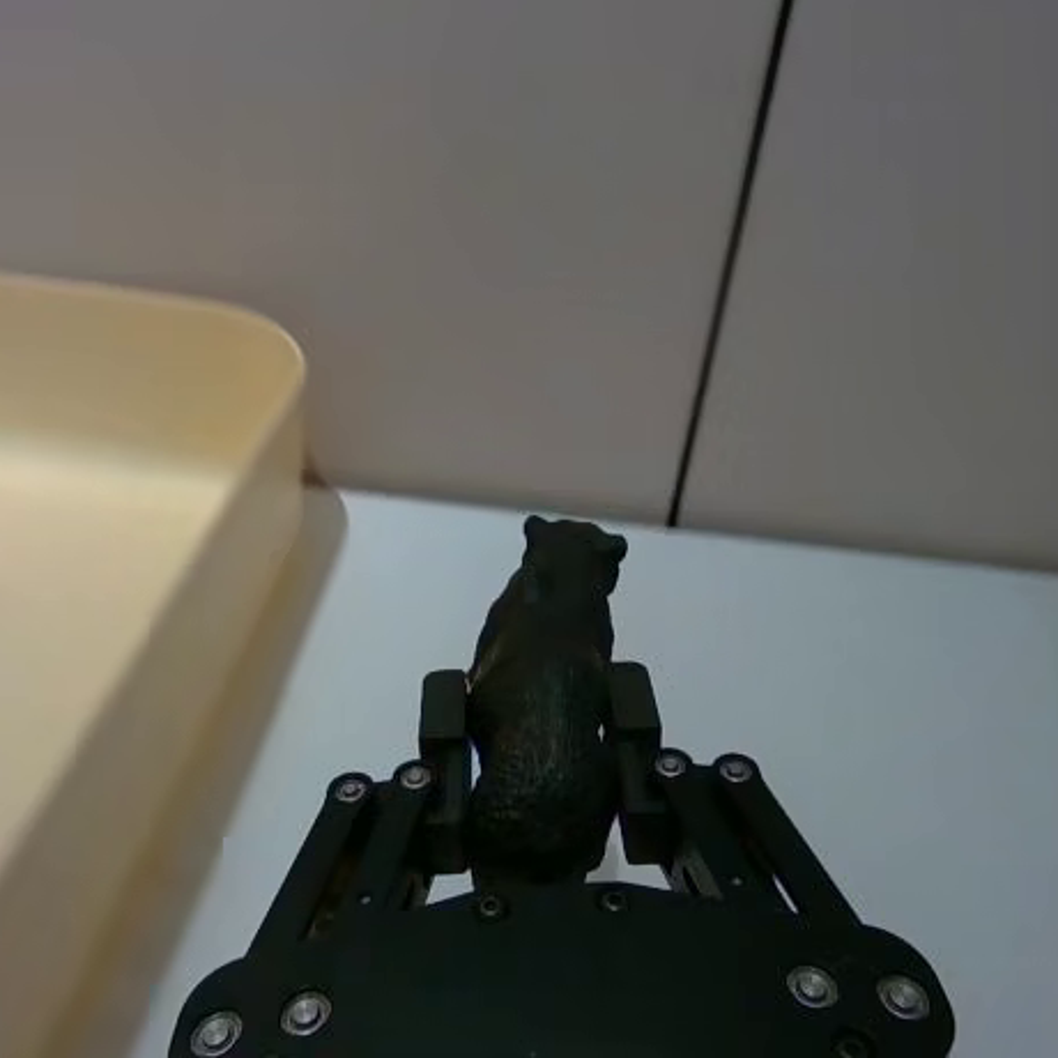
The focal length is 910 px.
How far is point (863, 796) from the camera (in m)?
0.297
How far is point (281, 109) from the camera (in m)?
0.308
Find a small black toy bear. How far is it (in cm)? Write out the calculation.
Position in the image: (543, 686)
Edges: (467, 698), (607, 704)
Size in pixels = √((607 − 467)² + (704 − 698)²) = 140 px
True size ≈ 2.5 cm
Distance = focal length × true size ÷ size in pixels = 910 × 2.5 ÷ 140 = 16.2 cm
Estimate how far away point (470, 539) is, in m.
0.375
